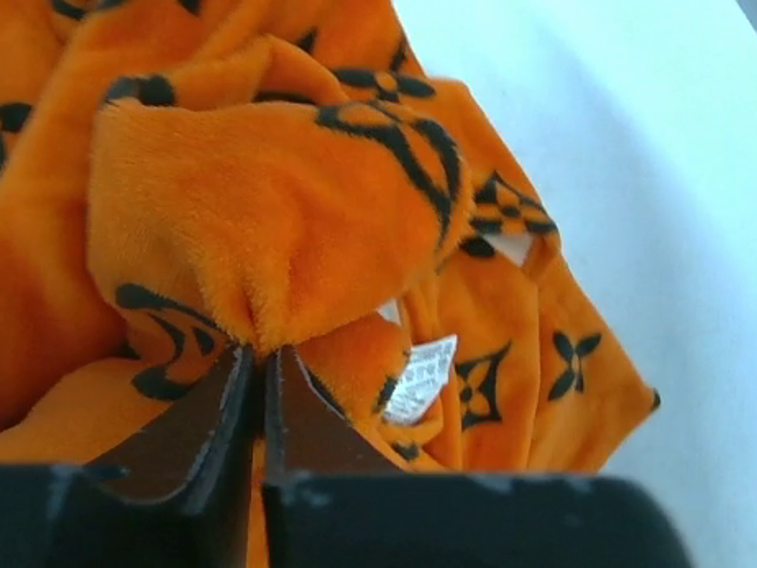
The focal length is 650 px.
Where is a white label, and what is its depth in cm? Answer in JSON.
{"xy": [426, 376], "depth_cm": 32.8}
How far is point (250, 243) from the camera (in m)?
0.145
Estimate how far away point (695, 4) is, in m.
0.455
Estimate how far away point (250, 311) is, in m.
0.143
